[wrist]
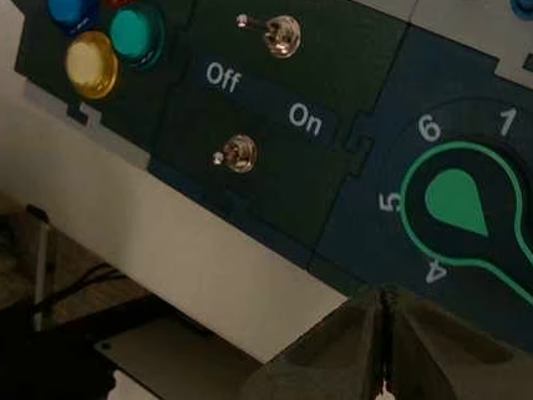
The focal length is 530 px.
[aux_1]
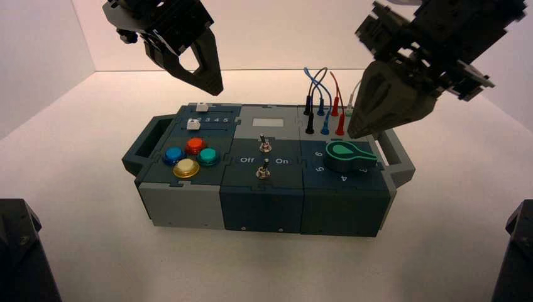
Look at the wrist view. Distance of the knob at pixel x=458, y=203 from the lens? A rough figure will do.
The knob at pixel x=458, y=203 lies at roughly 170mm from the camera.
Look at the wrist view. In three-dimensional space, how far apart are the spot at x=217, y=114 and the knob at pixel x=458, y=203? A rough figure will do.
The spot at x=217, y=114 and the knob at pixel x=458, y=203 sit about 123mm from each other.
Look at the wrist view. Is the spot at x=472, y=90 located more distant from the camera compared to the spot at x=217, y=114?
nope
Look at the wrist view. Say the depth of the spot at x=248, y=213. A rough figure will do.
The distance from the camera to the spot at x=248, y=213 is 244mm.
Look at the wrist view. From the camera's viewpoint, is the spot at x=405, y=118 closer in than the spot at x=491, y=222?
nope
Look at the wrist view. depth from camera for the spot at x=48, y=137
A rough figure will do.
The estimated depth of the spot at x=48, y=137 from the camera is 446mm.
